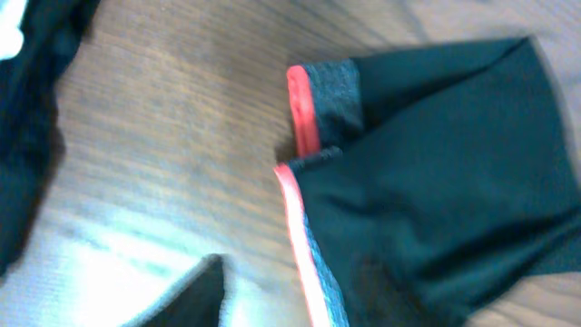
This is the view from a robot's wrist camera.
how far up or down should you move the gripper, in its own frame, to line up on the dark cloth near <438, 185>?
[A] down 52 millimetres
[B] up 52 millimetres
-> [A]
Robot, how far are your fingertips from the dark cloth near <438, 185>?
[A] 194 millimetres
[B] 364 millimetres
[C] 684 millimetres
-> [A]
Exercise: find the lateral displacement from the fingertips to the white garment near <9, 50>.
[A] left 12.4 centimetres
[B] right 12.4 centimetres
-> [A]
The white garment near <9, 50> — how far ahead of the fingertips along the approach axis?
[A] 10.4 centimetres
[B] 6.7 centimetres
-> [B]
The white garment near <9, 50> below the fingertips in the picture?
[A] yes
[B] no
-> [B]
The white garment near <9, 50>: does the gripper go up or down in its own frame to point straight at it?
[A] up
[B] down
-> [A]
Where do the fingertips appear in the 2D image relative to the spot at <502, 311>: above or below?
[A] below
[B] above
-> [B]
